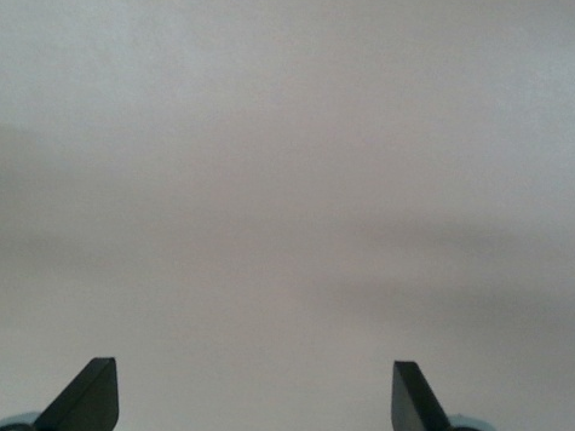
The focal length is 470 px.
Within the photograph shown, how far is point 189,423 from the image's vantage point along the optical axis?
60.1 centimetres

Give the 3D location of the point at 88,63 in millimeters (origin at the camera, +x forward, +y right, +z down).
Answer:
(517, -221, -170)

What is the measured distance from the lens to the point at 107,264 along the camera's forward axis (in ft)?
1.851

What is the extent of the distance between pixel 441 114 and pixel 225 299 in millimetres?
326

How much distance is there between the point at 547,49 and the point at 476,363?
0.366 meters

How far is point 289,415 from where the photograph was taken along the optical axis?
0.591 m

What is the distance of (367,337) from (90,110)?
416mm

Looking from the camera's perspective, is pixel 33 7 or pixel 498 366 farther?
pixel 498 366

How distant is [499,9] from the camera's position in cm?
48.1

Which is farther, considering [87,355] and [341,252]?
[87,355]

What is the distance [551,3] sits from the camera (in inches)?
18.77

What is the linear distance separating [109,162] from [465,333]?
1.517 feet

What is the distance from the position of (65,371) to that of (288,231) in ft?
1.108

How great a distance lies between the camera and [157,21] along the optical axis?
503 mm

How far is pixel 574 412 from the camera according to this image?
0.568m

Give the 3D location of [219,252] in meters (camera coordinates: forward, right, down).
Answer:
(0.553, -0.079, 0.043)

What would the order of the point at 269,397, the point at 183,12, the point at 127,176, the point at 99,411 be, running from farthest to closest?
the point at 269,397
the point at 127,176
the point at 183,12
the point at 99,411

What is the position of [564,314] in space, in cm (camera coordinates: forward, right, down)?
(54.4, 32.4, 11.5)

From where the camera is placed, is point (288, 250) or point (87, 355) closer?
point (288, 250)

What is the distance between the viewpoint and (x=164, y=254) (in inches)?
21.95

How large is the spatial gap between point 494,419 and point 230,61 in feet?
1.738

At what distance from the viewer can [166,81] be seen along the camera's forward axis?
20.31 inches

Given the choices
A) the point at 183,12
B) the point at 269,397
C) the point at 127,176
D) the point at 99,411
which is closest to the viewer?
the point at 99,411
